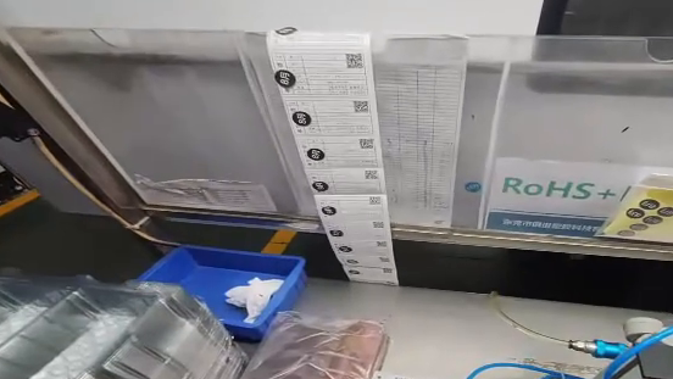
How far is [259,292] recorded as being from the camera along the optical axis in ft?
1.945

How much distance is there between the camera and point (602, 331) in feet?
1.558

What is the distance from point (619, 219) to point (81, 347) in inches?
24.47

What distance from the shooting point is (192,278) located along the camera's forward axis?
0.710 meters

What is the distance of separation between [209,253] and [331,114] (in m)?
0.460

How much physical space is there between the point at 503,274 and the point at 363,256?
3.924 feet

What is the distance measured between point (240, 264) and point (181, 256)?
109mm

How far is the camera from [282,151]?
1.671 ft

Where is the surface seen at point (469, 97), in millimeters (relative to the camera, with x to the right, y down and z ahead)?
(130, -117, 381)

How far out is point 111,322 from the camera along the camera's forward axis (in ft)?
1.509

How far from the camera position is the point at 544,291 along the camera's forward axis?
1418mm

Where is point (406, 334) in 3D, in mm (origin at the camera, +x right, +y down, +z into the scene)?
(104, 298, 551)

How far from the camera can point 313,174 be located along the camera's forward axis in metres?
0.488

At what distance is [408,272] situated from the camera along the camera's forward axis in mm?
1765

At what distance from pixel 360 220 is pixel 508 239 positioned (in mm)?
202

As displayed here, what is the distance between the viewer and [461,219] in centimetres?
49.6

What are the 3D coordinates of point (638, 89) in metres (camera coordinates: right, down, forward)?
(0.263, -0.118, 0.316)

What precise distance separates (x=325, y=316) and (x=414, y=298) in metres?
0.168
